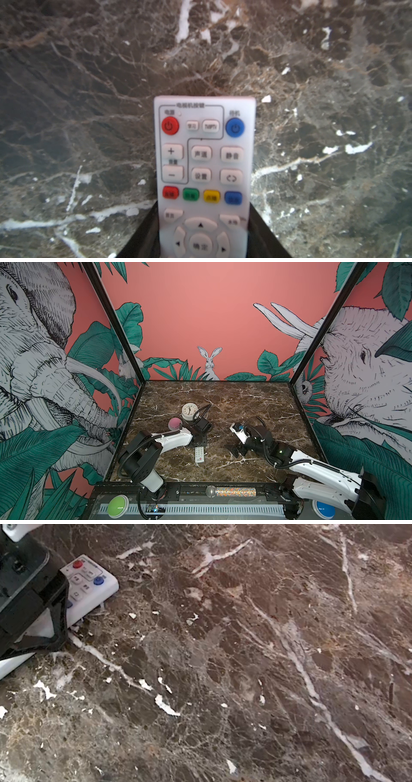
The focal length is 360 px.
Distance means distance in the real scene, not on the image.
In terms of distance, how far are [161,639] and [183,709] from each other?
5.7 centimetres

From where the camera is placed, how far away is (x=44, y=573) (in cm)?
18.3

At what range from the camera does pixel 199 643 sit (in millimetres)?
304

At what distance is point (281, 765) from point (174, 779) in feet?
0.244

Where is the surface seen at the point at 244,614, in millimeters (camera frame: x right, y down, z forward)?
(28, -31, 326)

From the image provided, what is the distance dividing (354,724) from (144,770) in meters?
0.154

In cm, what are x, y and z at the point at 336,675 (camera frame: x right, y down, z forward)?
(9.4, 1.5, 31.7)

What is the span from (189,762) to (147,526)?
214 mm

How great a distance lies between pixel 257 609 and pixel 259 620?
0.010m

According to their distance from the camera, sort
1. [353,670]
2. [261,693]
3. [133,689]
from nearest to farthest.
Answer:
1. [133,689]
2. [261,693]
3. [353,670]

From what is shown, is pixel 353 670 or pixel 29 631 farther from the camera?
pixel 353 670

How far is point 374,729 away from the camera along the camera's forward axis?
0.304 meters

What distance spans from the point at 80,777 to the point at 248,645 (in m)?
0.163

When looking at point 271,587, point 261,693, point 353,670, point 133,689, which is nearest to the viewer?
point 133,689

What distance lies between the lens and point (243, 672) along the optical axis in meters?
0.302

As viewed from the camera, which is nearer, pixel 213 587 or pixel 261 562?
pixel 213 587

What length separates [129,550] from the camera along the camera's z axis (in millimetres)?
334

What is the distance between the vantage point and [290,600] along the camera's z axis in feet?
1.123

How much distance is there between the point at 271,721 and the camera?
0.289m

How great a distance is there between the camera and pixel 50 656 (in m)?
0.270

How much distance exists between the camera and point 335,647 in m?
0.329

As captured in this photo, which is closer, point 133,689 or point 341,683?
point 133,689

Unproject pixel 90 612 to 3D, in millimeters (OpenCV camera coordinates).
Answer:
(-100, -33, 296)
